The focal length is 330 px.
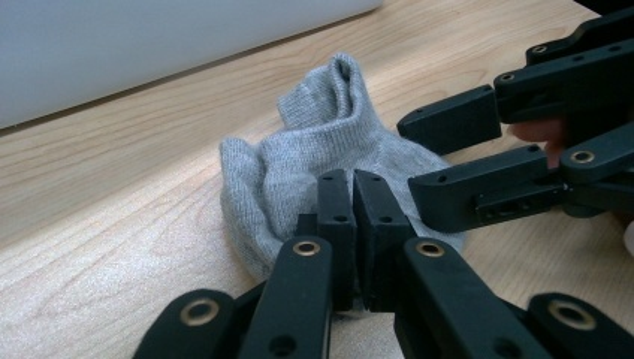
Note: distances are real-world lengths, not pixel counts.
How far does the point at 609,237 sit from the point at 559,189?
87 millimetres

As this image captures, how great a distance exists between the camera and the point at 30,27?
0.319 ft

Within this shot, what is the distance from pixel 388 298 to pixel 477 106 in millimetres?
95

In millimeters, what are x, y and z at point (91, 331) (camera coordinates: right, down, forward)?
(-61, 41, 87)

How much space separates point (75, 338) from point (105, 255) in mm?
23

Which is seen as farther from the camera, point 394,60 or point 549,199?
point 394,60

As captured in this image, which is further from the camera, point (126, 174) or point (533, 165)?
point (126, 174)

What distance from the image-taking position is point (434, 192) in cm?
9.7

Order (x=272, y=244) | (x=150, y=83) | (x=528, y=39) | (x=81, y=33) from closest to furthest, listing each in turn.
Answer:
(x=272, y=244), (x=81, y=33), (x=150, y=83), (x=528, y=39)

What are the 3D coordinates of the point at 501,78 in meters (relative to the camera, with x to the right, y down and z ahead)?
(0.073, -0.040, 0.128)

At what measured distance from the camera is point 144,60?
0.130 m

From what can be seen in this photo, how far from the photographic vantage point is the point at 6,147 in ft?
0.370

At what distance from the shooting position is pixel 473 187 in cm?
9.5

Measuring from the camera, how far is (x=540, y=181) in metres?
0.099

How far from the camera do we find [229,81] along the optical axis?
156 mm

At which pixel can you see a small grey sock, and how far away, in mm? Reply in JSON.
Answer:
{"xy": [329, 160], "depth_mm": 99}

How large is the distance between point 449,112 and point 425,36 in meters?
0.116

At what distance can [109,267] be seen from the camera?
9.8 cm
